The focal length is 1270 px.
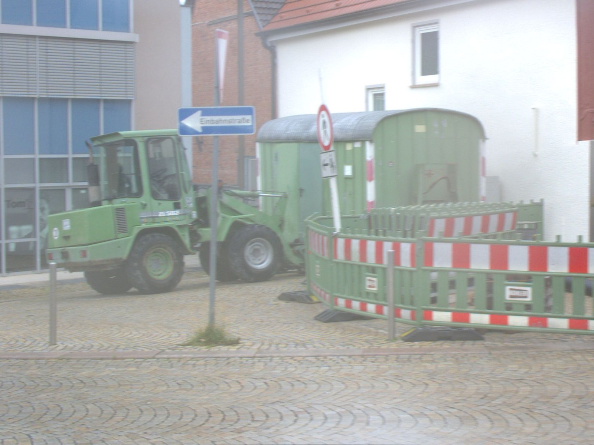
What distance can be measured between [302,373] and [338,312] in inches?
182

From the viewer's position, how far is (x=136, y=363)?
41.4 feet

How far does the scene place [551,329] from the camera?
40.9ft

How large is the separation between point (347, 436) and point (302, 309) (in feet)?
26.2

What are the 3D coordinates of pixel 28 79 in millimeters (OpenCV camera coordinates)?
(-6634, -3501, 31504)

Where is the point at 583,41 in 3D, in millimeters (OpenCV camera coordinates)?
(4739, -2975, 20965)

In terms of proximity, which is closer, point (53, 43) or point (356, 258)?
point (356, 258)

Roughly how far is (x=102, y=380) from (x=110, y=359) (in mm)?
1252

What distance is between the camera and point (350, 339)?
13.4 m

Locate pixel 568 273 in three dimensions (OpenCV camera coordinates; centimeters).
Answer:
(265, 49, 1238)

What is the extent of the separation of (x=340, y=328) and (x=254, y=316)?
1.71m

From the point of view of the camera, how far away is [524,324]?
1259 cm

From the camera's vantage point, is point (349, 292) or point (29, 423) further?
point (349, 292)

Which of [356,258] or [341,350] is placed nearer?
[341,350]

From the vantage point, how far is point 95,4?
33.1 meters

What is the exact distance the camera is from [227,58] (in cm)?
5089

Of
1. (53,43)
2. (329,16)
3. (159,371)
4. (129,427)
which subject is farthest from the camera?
(53,43)

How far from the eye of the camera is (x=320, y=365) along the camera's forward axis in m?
12.0

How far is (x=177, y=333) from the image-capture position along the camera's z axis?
14724 millimetres

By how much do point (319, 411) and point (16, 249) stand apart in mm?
22975

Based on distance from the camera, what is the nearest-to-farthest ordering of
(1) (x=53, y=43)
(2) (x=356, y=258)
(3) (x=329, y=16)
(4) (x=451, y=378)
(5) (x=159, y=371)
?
1. (4) (x=451, y=378)
2. (5) (x=159, y=371)
3. (2) (x=356, y=258)
4. (3) (x=329, y=16)
5. (1) (x=53, y=43)

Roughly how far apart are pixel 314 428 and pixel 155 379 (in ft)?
9.52

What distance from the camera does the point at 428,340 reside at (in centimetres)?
1294
